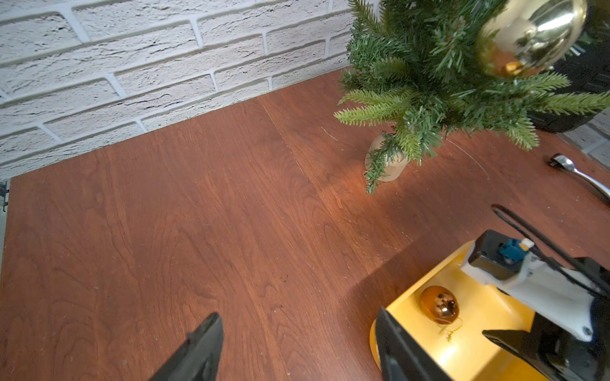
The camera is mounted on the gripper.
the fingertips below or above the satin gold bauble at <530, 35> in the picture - below
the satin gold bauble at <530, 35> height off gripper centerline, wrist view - up by 11.4 cm
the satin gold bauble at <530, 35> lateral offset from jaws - right by 15.8 cm
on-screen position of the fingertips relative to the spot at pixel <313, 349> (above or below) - above
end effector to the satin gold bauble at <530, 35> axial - 11.5 cm
